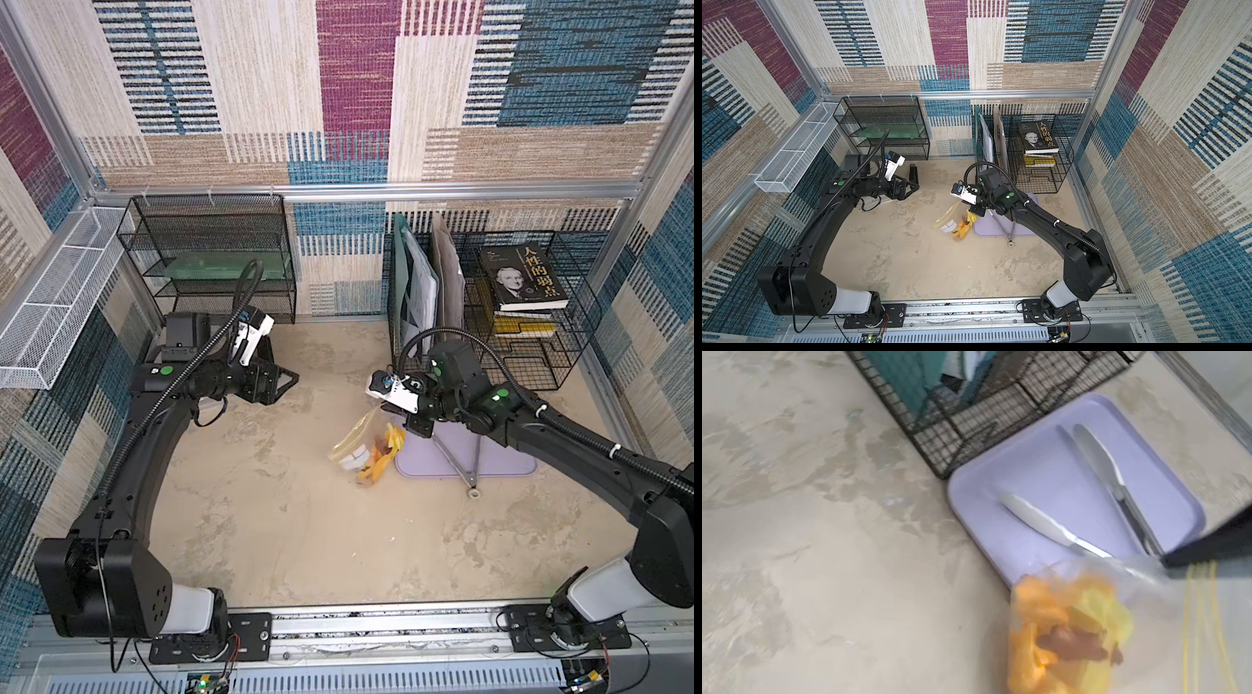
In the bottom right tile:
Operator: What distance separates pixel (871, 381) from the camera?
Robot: Approximately 17.8 in.
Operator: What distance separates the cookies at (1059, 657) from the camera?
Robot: Approximately 13.0 in.
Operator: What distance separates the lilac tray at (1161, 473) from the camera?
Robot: Approximately 22.9 in.
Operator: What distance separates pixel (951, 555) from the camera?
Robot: Approximately 15.9 in.
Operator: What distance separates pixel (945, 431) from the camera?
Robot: Approximately 18.3 in.
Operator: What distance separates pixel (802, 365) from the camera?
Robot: Approximately 16.7 in.
